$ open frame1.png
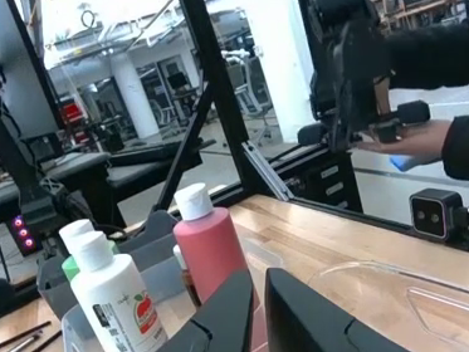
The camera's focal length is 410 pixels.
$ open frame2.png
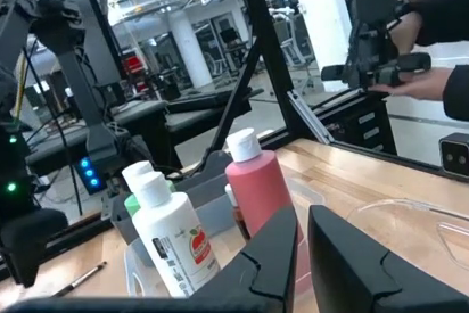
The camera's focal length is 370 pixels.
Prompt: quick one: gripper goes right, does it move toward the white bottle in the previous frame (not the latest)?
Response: No

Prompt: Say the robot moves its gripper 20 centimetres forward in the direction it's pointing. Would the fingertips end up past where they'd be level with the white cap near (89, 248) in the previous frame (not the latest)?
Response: Yes

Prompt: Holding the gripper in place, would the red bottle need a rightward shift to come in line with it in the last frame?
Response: Yes

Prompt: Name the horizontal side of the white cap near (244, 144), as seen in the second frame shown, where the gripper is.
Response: right

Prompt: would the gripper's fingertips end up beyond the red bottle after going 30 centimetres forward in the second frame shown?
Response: Yes

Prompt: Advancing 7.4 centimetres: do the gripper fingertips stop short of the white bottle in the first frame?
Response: Yes

